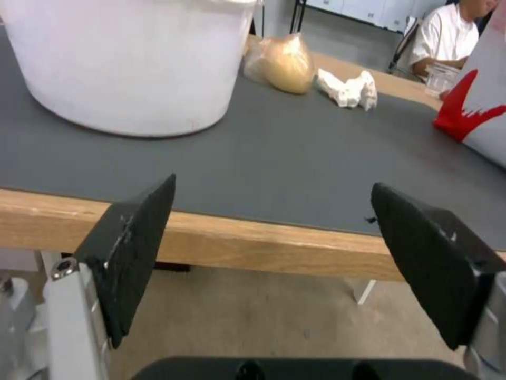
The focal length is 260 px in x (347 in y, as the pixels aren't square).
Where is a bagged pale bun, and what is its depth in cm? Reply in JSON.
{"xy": [289, 66], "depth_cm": 37.0}
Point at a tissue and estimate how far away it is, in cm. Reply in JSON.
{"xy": [359, 90], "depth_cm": 41.6}
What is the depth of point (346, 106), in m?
0.417
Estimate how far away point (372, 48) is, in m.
2.971
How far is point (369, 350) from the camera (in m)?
1.043
